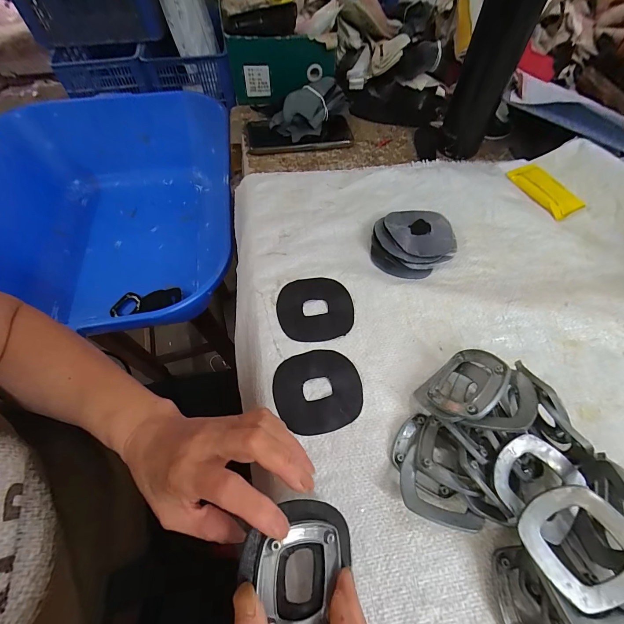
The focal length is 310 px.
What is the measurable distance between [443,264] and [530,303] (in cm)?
9.9

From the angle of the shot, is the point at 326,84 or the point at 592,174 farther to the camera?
the point at 326,84

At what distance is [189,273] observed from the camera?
2.341 ft

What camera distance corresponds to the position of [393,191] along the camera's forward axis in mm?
450

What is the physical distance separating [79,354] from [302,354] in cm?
19.8

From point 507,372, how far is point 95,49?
2.06 meters

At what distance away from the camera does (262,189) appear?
1.428 ft

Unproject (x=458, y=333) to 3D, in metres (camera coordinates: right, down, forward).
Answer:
(0.155, 0.023, 0.333)

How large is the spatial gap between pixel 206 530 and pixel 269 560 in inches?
2.01

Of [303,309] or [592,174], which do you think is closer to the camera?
[303,309]

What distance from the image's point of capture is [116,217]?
76.2 centimetres

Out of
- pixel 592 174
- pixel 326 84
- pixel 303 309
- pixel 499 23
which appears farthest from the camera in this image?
pixel 326 84

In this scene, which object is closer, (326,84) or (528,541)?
(528,541)

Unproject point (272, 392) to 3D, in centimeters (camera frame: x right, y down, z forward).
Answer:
(-3.8, 7.7, 30.0)

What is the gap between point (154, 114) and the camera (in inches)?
29.86

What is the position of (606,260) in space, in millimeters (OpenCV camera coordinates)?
(362, -64, 387)

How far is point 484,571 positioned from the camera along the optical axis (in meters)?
0.23

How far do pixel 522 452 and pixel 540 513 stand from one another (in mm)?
40

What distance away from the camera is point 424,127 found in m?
0.54

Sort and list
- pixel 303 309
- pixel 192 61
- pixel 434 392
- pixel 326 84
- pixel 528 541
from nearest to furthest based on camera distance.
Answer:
1. pixel 528 541
2. pixel 434 392
3. pixel 303 309
4. pixel 326 84
5. pixel 192 61

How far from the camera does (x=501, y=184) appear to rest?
0.45 meters

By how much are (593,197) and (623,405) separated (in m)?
0.29

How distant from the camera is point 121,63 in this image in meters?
1.41
